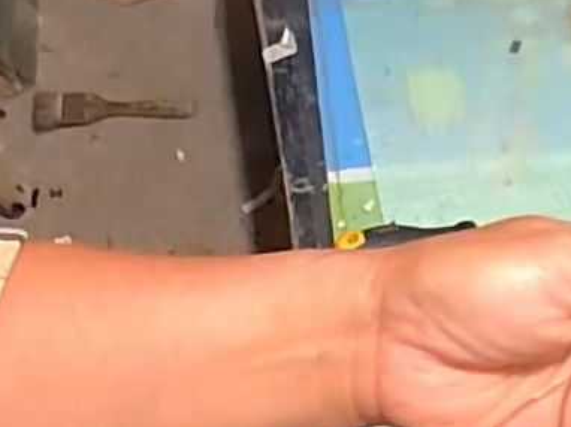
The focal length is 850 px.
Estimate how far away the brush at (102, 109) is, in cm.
101.6
